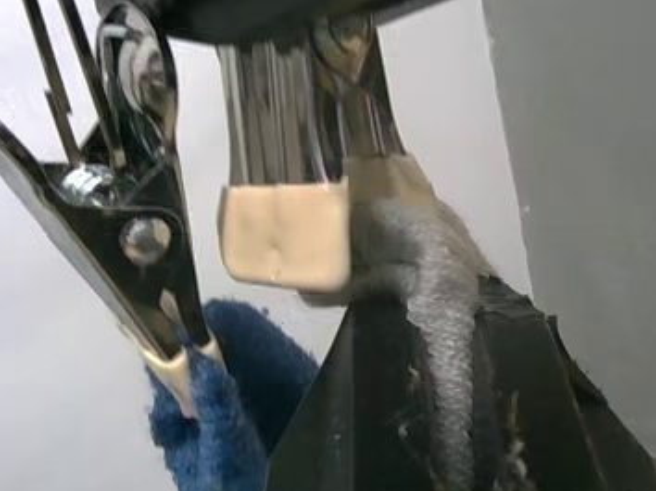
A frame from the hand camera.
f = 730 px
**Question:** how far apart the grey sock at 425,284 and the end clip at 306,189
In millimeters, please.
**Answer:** 21mm

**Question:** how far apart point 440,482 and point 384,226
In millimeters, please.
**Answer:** 36mm

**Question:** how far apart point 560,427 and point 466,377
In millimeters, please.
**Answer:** 11mm

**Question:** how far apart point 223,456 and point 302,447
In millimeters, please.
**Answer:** 26mm

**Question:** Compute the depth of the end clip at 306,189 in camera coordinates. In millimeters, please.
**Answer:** 94mm

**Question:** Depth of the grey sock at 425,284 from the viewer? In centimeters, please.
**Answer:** 8.3cm

